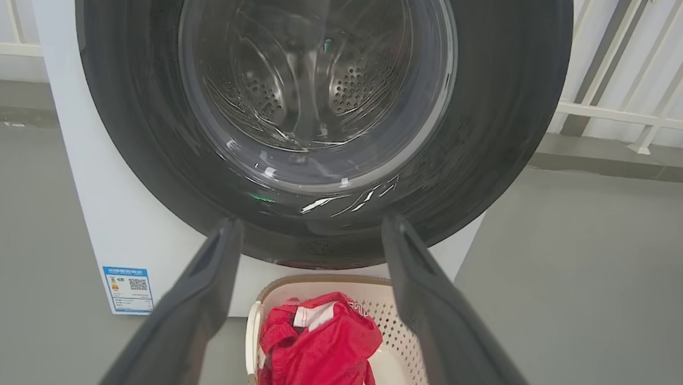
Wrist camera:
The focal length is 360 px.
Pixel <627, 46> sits 138cm from the camera.
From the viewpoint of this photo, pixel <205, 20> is 38cm away.
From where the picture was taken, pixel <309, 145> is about 49cm away.
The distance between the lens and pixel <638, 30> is 135cm.
